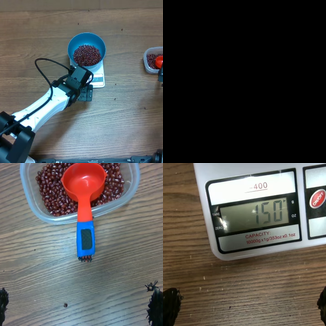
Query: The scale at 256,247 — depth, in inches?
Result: 4.7
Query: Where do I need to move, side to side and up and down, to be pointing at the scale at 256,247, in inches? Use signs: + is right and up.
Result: [0.2, 0.7]
